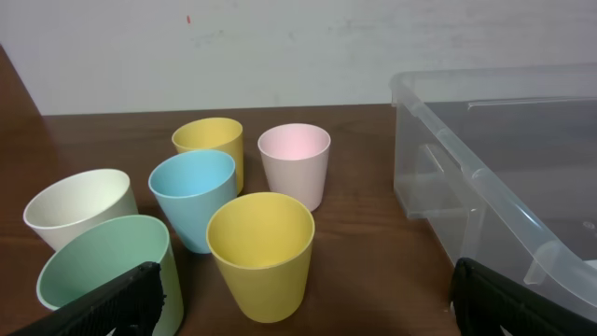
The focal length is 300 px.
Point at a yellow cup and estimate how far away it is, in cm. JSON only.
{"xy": [262, 225], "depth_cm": 25.2}
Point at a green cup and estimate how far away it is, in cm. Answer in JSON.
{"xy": [127, 242], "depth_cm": 23.3}
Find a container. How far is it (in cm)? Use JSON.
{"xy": [500, 136], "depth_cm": 37.1}
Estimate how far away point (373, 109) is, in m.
0.57
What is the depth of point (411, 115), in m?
0.27
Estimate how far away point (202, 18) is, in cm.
50.3
